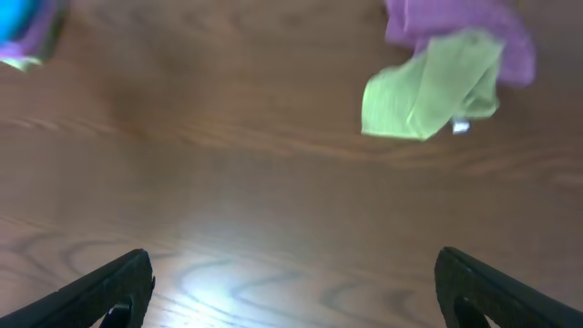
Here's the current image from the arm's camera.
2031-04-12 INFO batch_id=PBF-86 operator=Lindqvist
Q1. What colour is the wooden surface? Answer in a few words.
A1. brown

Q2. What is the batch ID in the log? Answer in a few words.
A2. PBF-86

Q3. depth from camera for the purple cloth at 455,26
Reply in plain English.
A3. That's 43.8 cm.

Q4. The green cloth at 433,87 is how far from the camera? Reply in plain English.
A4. Close to 41.9 cm.

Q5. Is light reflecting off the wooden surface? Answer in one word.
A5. Yes

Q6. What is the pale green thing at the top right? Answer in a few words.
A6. a piece of cloth

